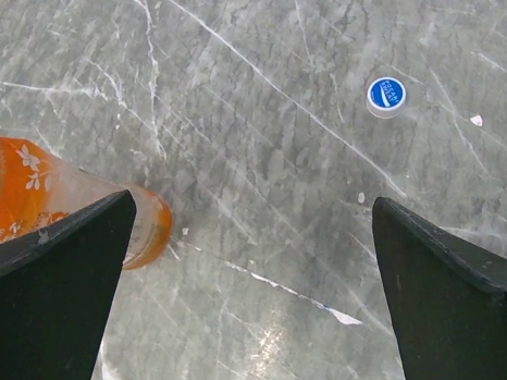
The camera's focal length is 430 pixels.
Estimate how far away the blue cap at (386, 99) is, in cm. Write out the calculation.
Physical size: about 3.1 cm
Edges: (386, 77), (386, 118)
Size in pixels = 118 - 77 = 41 px
Distance from the camera = focal length * physical size / size in pixels = 430 * 3.1 / 41 = 32.5 cm
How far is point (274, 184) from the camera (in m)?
0.342
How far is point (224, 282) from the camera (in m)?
0.326
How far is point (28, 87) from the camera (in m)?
0.428
